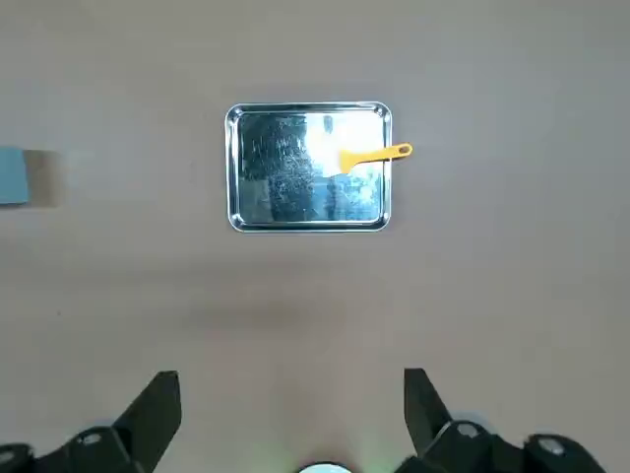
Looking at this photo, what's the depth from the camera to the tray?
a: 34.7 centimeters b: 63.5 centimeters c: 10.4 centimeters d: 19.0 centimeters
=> b
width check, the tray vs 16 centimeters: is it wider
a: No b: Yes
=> b
